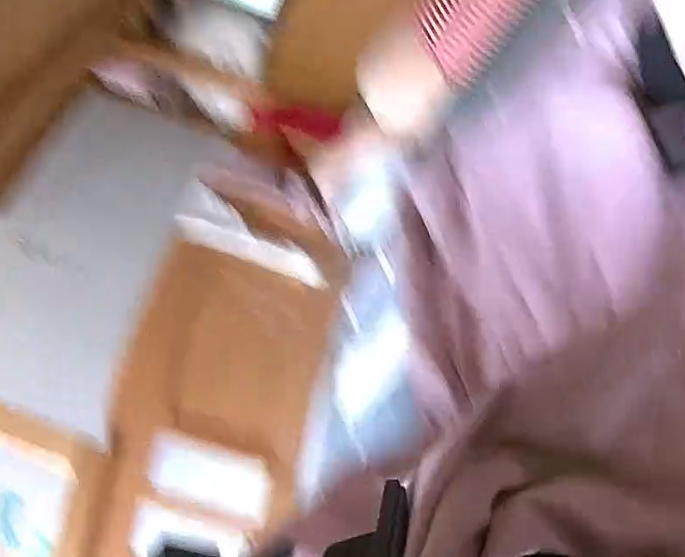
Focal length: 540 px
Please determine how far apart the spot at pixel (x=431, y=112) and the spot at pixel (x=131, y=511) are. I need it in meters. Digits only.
1.097

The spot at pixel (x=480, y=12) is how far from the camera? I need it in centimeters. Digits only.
102.4

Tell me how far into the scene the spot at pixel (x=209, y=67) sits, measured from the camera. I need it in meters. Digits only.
1.576

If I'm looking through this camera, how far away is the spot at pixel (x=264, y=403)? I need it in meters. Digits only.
1.131

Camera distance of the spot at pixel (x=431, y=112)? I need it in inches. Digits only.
48.0

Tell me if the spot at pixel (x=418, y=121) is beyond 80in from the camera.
No.

